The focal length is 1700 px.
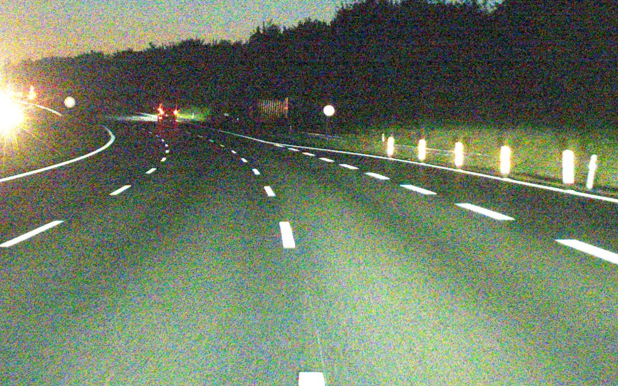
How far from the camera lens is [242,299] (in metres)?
15.6

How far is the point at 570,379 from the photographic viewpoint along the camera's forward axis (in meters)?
10.6

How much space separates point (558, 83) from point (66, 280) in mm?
52504

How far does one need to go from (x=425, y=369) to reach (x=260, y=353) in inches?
56.6

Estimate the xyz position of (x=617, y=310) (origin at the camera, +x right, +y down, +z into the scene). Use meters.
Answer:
(2.68, 1.02, 14.76)

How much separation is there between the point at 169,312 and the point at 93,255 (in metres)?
6.46

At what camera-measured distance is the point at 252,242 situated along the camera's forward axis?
918 inches

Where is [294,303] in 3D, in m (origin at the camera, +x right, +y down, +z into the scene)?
(-0.13, 0.98, 15.20)

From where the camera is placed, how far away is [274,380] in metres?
10.6

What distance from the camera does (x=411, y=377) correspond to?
10.7 m

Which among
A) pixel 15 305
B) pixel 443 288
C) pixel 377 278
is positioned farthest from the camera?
pixel 377 278

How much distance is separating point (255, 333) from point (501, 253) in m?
8.77

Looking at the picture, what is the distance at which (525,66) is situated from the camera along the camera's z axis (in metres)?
69.3

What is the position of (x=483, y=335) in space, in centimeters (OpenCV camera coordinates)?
(132, 108, 1295)

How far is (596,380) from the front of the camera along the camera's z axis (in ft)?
34.8

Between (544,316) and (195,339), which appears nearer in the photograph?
(195,339)

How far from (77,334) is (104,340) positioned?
41 centimetres

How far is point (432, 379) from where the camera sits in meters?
10.6

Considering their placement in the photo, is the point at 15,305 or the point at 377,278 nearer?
the point at 15,305

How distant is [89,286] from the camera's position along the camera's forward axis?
667 inches

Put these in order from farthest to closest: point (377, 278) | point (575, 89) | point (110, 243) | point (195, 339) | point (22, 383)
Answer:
point (575, 89) → point (110, 243) → point (377, 278) → point (195, 339) → point (22, 383)

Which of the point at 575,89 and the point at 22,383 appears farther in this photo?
the point at 575,89

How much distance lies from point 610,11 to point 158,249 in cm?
4509
